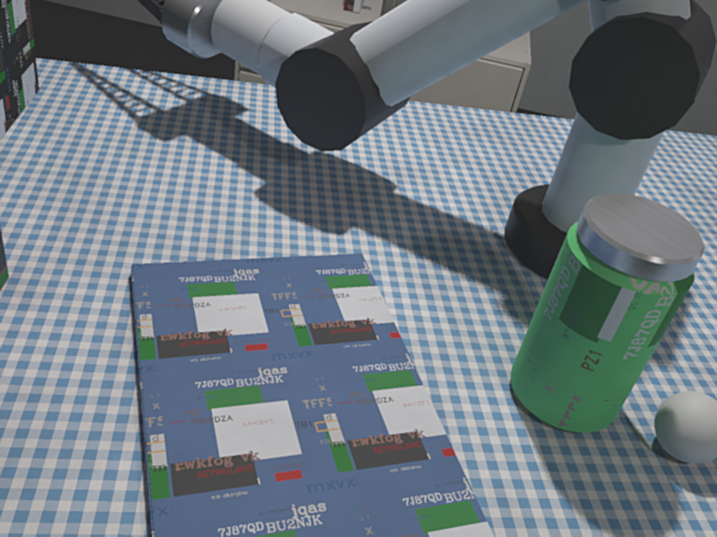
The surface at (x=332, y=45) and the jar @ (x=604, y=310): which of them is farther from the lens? the surface at (x=332, y=45)
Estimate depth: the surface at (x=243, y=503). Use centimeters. approximately 36.1cm
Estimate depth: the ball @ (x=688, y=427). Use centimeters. approximately 42.0cm
